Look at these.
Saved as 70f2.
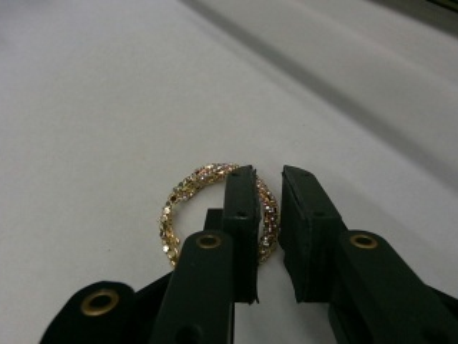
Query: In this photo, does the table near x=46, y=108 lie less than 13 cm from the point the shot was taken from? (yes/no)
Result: No
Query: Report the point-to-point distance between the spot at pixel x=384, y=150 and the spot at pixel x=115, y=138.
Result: 12.2 cm
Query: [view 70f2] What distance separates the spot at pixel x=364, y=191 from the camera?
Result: 11.3 cm
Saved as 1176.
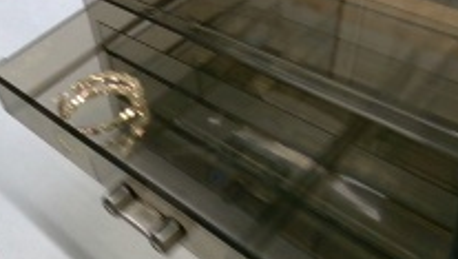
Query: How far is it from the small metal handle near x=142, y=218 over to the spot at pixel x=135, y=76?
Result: 10.9 cm
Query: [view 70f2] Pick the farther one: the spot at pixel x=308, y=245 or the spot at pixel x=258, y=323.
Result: The spot at pixel x=258, y=323
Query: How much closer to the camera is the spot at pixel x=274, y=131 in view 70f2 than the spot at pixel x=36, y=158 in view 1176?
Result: 17.3 cm
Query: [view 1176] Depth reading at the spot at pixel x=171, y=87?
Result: 25.1 cm
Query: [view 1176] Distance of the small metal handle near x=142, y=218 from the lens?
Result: 17.1 cm
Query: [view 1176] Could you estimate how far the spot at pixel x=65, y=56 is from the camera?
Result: 24.8 cm
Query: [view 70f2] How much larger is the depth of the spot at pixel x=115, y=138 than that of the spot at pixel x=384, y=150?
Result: 3.3 cm
